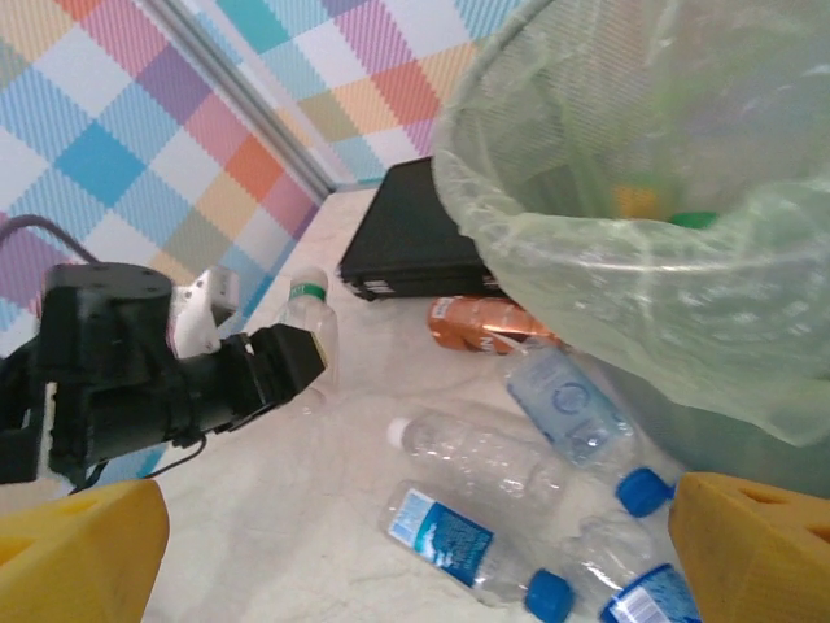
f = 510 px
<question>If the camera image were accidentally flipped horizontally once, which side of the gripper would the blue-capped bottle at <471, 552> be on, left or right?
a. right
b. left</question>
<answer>b.</answer>
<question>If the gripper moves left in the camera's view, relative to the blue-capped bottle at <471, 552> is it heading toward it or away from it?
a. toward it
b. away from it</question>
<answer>b.</answer>
